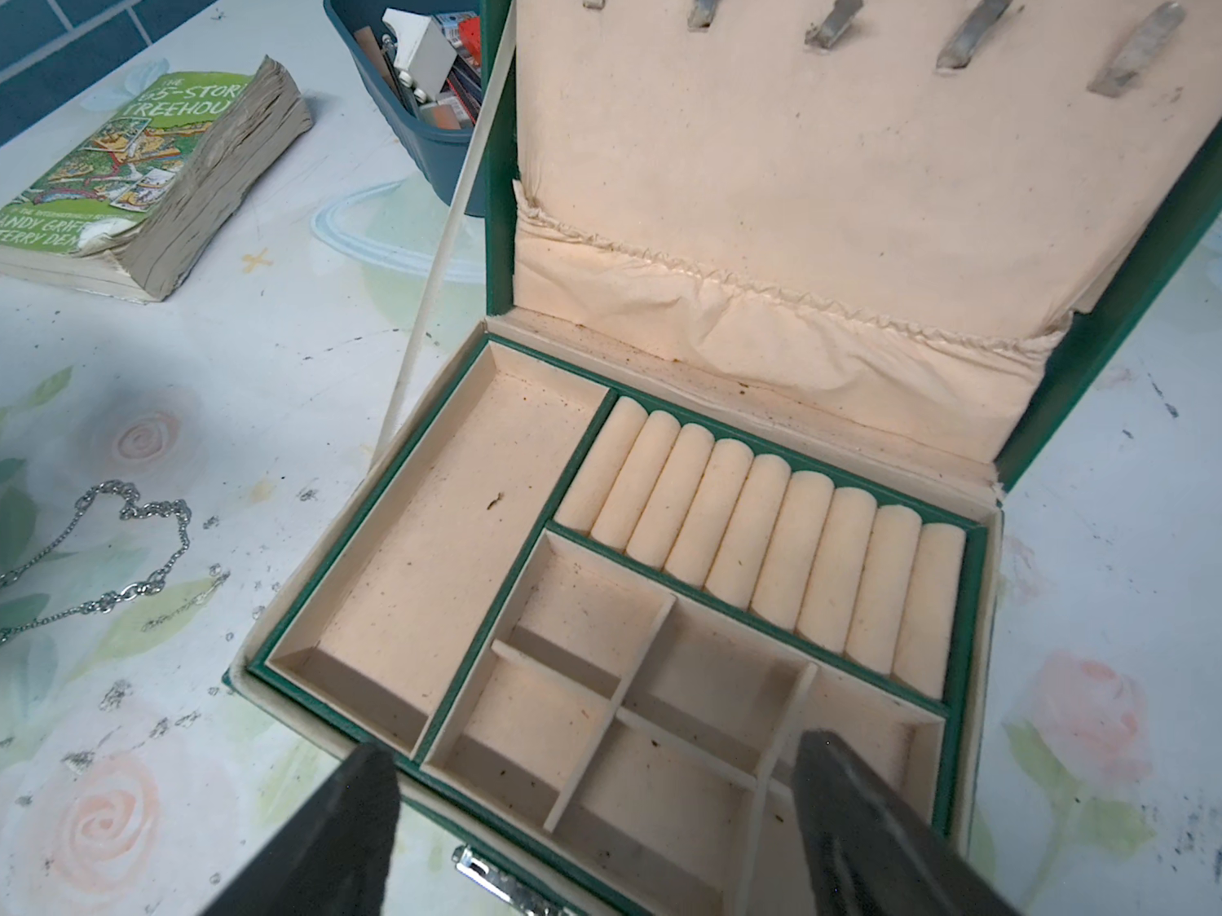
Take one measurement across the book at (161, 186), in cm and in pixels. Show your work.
True size ≈ 21.2 cm
Opposite edges: (48, 283), (290, 77)
Size in the image = √((290 − 48)² + (283 − 77)²) = 318 px
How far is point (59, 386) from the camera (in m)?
0.325
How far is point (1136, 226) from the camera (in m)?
0.170
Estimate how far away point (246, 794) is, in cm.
21.9
